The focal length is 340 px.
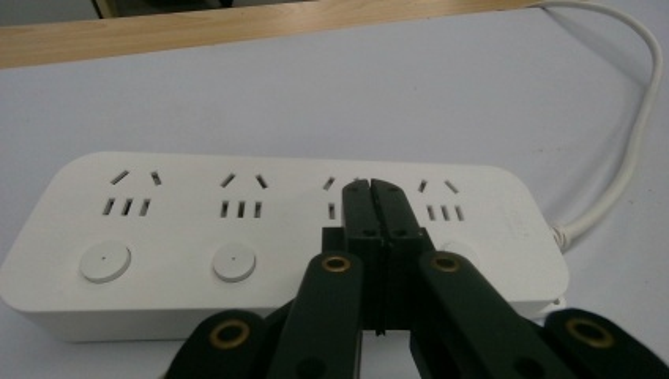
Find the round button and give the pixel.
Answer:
(456, 248)

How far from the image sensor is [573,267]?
0.173 m

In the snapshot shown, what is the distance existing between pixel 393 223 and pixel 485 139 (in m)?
0.171

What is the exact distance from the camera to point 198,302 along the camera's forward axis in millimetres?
110

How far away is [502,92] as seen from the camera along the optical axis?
264mm

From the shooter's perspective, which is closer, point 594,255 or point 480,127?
point 594,255

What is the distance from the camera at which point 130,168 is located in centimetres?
13.9

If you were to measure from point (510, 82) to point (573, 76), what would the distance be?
68mm

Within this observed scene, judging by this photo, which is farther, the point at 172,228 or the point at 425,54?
the point at 425,54

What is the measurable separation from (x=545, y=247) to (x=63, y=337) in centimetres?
18.4

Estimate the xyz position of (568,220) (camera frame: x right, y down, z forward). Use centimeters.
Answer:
(13.2, 1.7, 19.2)

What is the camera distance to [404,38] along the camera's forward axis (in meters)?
0.297

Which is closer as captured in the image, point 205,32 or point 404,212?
point 404,212

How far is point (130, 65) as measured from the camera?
229 millimetres

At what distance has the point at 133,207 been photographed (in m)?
0.128

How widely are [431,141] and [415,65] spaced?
86mm

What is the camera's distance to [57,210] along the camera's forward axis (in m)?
0.123

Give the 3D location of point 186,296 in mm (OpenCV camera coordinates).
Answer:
(-48, 35, 111)
